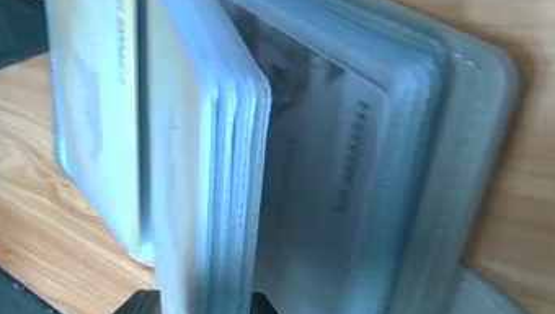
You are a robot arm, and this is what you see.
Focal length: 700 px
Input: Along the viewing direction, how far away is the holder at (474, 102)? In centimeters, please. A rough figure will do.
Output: 11 centimeters.
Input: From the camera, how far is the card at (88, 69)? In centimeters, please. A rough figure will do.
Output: 19 centimeters.
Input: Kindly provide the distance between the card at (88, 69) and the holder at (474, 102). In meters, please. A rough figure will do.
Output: 0.11 meters.
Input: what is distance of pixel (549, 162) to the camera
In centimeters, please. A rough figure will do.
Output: 11 centimeters.
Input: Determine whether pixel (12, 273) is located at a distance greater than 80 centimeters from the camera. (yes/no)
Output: No.
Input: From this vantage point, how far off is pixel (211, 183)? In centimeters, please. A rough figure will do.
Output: 12 centimeters.
